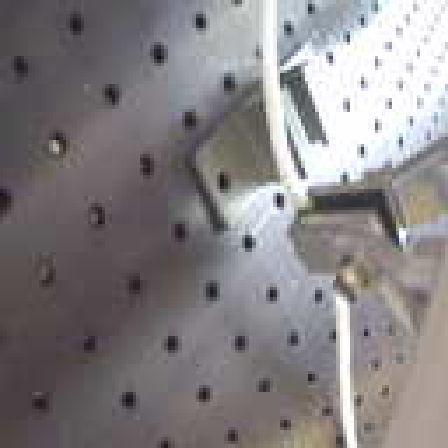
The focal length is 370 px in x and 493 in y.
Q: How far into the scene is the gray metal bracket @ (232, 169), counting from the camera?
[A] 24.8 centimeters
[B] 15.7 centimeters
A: [B] 15.7 centimeters
